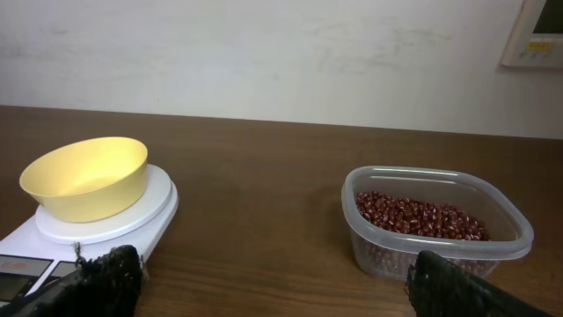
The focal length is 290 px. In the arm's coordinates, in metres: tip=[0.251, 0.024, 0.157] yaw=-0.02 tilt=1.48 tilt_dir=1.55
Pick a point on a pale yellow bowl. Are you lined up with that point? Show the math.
Pale yellow bowl: at (84, 176)
Spot straight below the gripper: below the picture
Offset right in the picture ≈ -0.243 m
Offset up in the picture ≈ 0.228 m
Picture right, in the arm's axes = (cos(yaw), sin(yaw)) = (cos(-0.02), sin(-0.02)) = (1.000, -0.020)
Picture up, in the arm's axes = (-sin(yaw), cos(yaw)) = (0.020, 1.000)
Move = offset right × picture right + offset up × picture up = -0.243 × (1.000, -0.020) + 0.228 × (0.020, 1.000) = (-0.238, 0.233) m
Target = tip + move = (0.251, 0.024) + (-0.238, 0.233) = (0.013, 0.257) m
Distance to move = √((-0.238)² + 0.233²) = 0.333 m
Lined up (within 0.02 m)? 0.333 ≥ 0.02, so no
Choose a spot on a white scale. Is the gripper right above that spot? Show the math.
White scale: at (154, 207)
Spot straight below the gripper: below the picture
Offset right in the picture ≈ -0.142 m
Offset up in the picture ≈ 0.185 m
Picture right, in the arm's axes = (cos(yaw), sin(yaw)) = (cos(-0.02), sin(-0.02)) = (1.000, -0.020)
Picture up, in the arm's axes = (-sin(yaw), cos(yaw)) = (0.020, 1.000)
Move = offset right × picture right + offset up × picture up = -0.142 × (1.000, -0.020) + 0.185 × (0.020, 1.000) = (-0.138, 0.188) m
Target = tip + move = (0.251, 0.024) + (-0.138, 0.188) = (0.113, 0.212) m
Distance to move = √((-0.138)² + 0.188²) = 0.233 m
Lined up (within 0.02 m)? 0.233 ≥ 0.02, so no
